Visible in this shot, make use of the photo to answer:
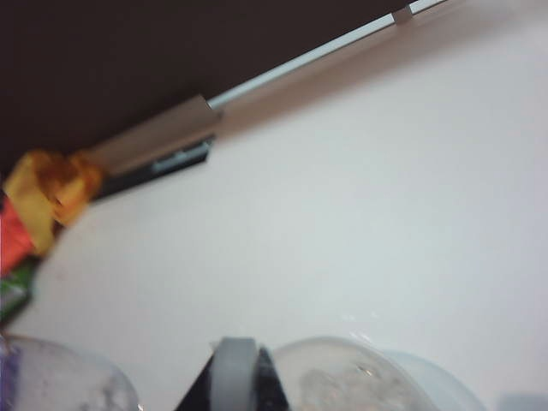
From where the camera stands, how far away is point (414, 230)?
1.086 feet

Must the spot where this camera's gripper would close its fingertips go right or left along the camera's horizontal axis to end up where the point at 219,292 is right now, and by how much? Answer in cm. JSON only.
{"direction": "left", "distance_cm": 5.7}

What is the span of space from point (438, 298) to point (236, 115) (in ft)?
1.50

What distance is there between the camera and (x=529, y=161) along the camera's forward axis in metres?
0.31

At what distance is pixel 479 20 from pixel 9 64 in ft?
2.47

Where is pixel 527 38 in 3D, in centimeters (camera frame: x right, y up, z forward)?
(24.1, 16.1, 37.7)

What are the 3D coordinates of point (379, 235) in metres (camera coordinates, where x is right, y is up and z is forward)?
(0.090, -0.028, 0.349)

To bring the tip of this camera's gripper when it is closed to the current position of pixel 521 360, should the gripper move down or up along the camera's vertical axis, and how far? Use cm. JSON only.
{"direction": "down", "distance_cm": 5.8}

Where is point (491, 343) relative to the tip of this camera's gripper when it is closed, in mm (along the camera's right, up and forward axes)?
(145, -53, 156)

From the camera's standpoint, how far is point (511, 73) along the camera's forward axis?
36.5 cm

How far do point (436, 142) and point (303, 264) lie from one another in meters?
0.17

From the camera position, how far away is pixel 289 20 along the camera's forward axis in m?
0.53

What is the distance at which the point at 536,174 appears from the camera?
0.976ft

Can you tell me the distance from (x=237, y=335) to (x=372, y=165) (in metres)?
0.22

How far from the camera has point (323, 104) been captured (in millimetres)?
518

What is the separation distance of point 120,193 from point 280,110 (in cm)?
37.3

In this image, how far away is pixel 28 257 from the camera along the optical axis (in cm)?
79.3

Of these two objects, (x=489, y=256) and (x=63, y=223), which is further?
(x=63, y=223)

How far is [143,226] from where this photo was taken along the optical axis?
62.1 cm

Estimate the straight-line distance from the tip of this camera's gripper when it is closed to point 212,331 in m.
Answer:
0.33

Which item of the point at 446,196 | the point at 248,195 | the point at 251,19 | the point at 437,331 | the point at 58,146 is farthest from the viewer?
the point at 58,146

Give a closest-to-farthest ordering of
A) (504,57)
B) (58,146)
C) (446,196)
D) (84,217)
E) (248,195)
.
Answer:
1. (446,196)
2. (504,57)
3. (248,195)
4. (84,217)
5. (58,146)

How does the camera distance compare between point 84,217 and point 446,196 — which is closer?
point 446,196

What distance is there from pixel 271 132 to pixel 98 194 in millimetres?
451

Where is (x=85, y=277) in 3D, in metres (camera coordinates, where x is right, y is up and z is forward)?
(-0.318, -0.121, 0.642)

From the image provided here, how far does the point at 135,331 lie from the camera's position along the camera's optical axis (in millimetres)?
481

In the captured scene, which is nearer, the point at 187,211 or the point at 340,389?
the point at 340,389
